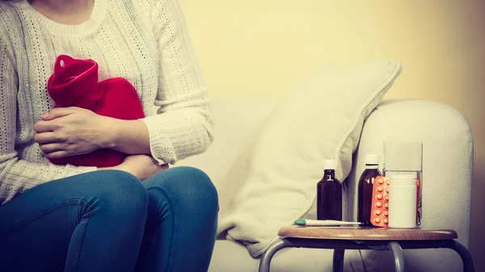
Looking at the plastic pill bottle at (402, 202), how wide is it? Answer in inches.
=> Looks like 1.7 in.
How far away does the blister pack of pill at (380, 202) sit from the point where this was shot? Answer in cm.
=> 155.2 cm from the camera.
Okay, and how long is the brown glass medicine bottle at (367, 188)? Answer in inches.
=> close to 4.8 in
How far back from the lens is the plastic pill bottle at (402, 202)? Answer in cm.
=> Estimated at 150.7 cm.
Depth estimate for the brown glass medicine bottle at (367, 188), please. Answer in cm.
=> That's 160.1 cm.
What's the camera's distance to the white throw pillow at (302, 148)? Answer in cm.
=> The depth is 180.8 cm.
